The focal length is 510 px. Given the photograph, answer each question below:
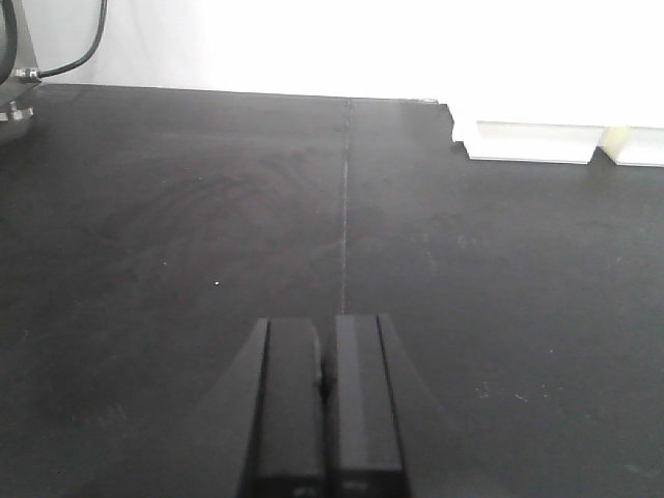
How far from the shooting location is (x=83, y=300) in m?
0.35

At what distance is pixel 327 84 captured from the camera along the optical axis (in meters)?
0.74

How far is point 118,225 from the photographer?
1.427ft

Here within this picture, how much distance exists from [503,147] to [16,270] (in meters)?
0.47

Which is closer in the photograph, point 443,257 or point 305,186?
point 443,257

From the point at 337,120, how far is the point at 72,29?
1.306 ft

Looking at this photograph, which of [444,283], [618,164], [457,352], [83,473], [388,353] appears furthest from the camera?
[618,164]

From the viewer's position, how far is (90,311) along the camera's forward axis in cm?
34.5

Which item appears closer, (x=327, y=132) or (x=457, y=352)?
(x=457, y=352)

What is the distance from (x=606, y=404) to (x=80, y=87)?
73.5 cm

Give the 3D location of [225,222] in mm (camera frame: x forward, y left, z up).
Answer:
(442, 83, 3)

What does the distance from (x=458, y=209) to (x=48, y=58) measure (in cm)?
62.3

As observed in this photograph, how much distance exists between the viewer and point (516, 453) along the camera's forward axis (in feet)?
0.86

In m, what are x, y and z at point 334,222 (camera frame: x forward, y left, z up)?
(0.445, -0.011, 0.003)

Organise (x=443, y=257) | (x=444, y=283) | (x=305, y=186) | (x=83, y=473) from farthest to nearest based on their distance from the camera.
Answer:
(x=305, y=186)
(x=443, y=257)
(x=444, y=283)
(x=83, y=473)

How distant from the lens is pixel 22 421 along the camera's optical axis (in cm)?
27.3

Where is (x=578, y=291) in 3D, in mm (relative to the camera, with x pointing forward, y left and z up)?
(377, -187, -48)

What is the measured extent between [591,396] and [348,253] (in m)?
0.19

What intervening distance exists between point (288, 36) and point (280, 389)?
2.257ft

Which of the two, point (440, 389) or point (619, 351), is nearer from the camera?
point (440, 389)

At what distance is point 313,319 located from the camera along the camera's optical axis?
1.128 ft

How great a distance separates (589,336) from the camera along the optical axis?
33.8 centimetres

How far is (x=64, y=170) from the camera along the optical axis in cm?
51.9
